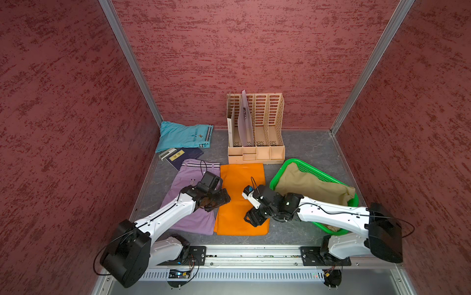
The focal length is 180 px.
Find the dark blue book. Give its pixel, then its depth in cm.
(176, 160), 105.0 cm
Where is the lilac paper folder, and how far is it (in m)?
(245, 131), 1.201 m
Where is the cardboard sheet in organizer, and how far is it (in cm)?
(230, 121), 86.4 cm
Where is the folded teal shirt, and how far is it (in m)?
(173, 135), 1.155 m
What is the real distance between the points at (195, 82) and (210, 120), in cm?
28.6
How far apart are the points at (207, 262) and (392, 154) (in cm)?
93.4
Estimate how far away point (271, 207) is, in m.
0.60
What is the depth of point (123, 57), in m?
0.85
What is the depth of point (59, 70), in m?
0.55
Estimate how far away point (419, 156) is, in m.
0.67
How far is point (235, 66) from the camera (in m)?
0.92
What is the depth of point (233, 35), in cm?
80.2
